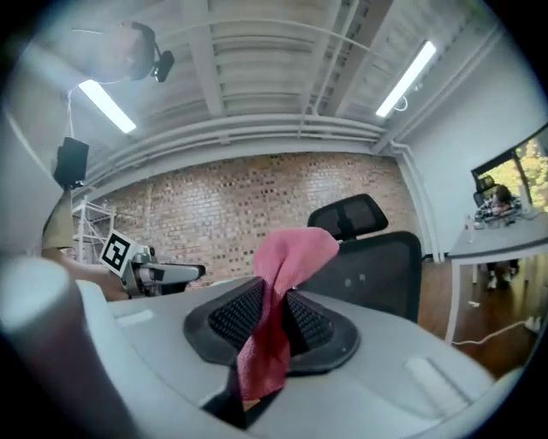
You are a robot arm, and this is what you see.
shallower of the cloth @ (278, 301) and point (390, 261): the cloth @ (278, 301)
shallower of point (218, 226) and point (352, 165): point (218, 226)
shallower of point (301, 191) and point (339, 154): point (301, 191)
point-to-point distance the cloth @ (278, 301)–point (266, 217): 147 cm
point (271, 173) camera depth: 172 cm
